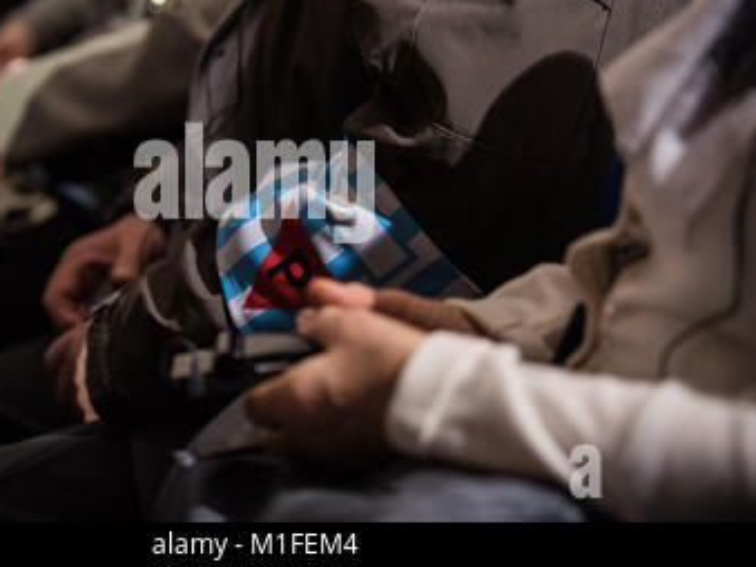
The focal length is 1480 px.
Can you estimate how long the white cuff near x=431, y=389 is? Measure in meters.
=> Around 0.088m long.
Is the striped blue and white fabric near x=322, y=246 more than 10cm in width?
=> Yes.
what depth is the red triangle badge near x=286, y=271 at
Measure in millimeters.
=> Approximately 1238mm.
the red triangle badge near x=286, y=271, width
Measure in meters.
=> 0.073m, roughly.
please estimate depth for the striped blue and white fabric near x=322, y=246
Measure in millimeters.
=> Around 1220mm.
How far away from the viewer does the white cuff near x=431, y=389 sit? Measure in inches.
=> I'd estimate 39.3in.
